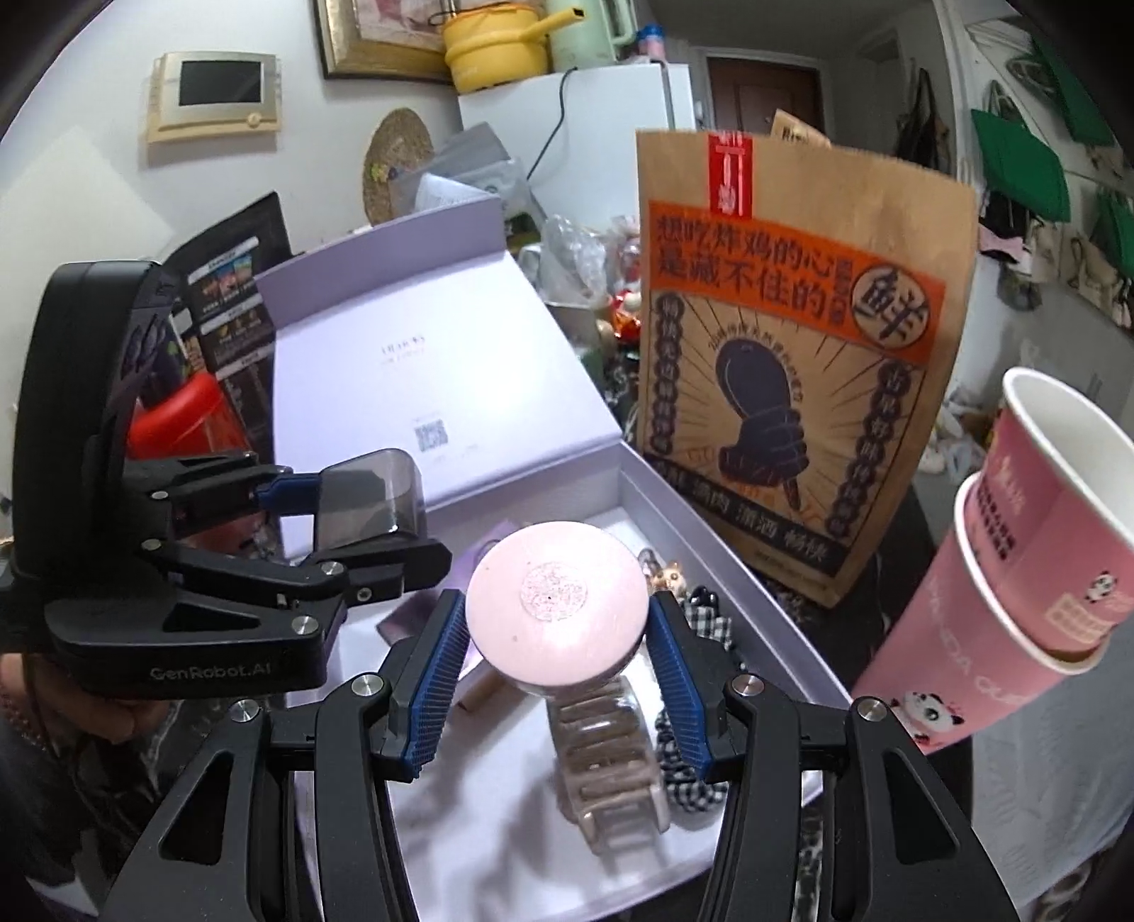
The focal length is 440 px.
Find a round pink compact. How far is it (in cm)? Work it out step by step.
Position in the image: (557, 600)
Opposite edges: (468, 630), (645, 582)
Size in the image = sqrt((645 - 468)^2 + (630 - 582)^2) = 183 px
True size: about 4.9 cm
Distance = focal length * true size / size in the image = 440 * 4.9 / 183 = 11.8 cm
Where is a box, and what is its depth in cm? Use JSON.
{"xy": [490, 846], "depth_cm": 14.7}
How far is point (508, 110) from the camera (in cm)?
67.2
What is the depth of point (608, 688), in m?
0.152
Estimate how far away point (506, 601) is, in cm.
11.3
